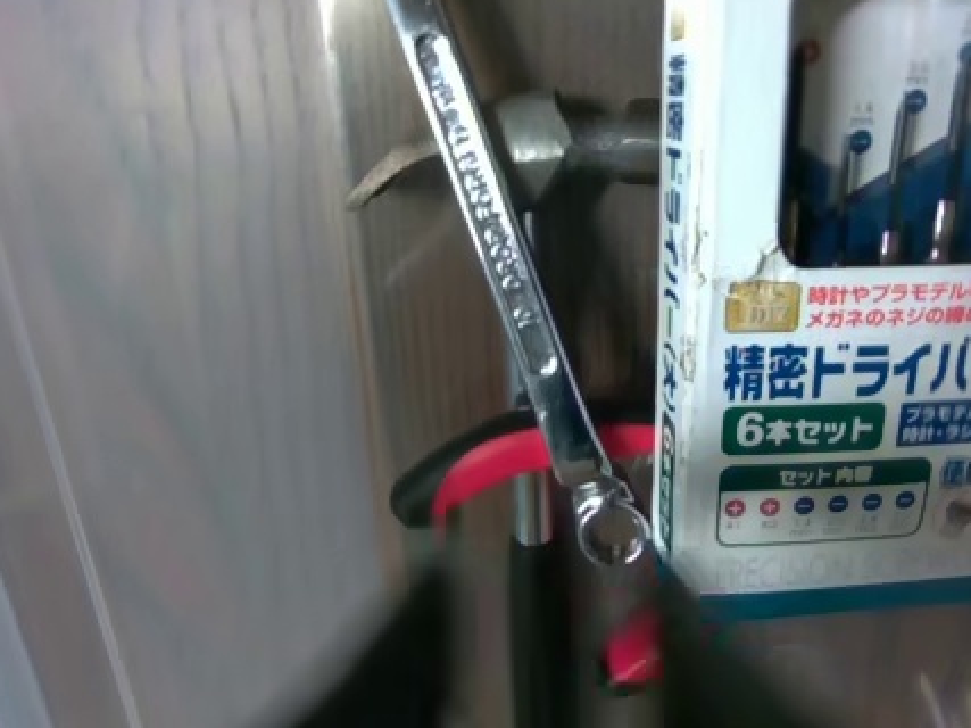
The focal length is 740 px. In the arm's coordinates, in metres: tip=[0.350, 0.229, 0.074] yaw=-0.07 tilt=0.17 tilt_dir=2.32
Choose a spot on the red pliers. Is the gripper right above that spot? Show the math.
Red pliers: at (476, 474)
Going straight down, the gripper lands at: (584, 424)
Gap right in the image: about -0.022 m
Gap up in the image: about -0.014 m
Image right, in the arm's axes = (cos(yaw), sin(yaw)) = (cos(-0.07), sin(-0.07)) = (0.998, -0.070)
Image up, in the arm's axes = (-sin(yaw), cos(yaw)) = (0.070, 0.998)
Move = gap right * image right + gap up * image up = -0.022 * (0.998, -0.070) + (-0.014) * (0.070, 0.998) = (-0.023, -0.012) m
Target = tip + move = (0.350, 0.229) + (-0.023, -0.012) = (0.327, 0.217) m
Distance to move = sqrt((-0.023)^2 + (-0.012)^2) = 0.026 m
Lined up (within 0.02 m)? 0.026 >= 0.02, so no
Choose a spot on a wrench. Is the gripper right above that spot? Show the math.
Wrench: at (499, 228)
Going straight down, the gripper lands at: (584, 424)
Gap right in the image: about -0.017 m
Gap up in the image: about 0.038 m
Image right, in the arm's axes = (cos(yaw), sin(yaw)) = (cos(-0.07), sin(-0.07)) = (0.998, -0.070)
Image up, in the arm's axes = (-sin(yaw), cos(yaw)) = (0.070, 0.998)
Move = gap right * image right + gap up * image up = -0.017 * (0.998, -0.070) + 0.038 * (0.070, 0.998) = (-0.014, 0.039) m
Target = tip + move = (0.350, 0.229) + (-0.014, 0.039) = (0.336, 0.268) m
Distance to move = sqrt((-0.014)^2 + 0.039^2) = 0.041 m
Lined up (within 0.02 m)? 0.041 >= 0.02, so no
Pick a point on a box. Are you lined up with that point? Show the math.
Box: at (897, 274)
Going straight down, the gripper lands at: (584, 424)
Gap right in the image: about 0.053 m
Gap up in the image: about 0.035 m
Image right, in the arm's axes = (cos(yaw), sin(yaw)) = (cos(-0.07), sin(-0.07)) = (0.998, -0.070)
Image up, in the arm's axes = (-sin(yaw), cos(yaw)) = (0.070, 0.998)
Move = gap right * image right + gap up * image up = 0.053 * (0.998, -0.070) + 0.035 * (0.070, 0.998) = (0.055, 0.031) m
Target = tip + move = (0.350, 0.229) + (0.055, 0.031) = (0.405, 0.260) m
Distance to move = sqrt(0.055^2 + 0.031^2) = 0.063 m
Lined up (within 0.02 m)? 0.063 >= 0.02, so no
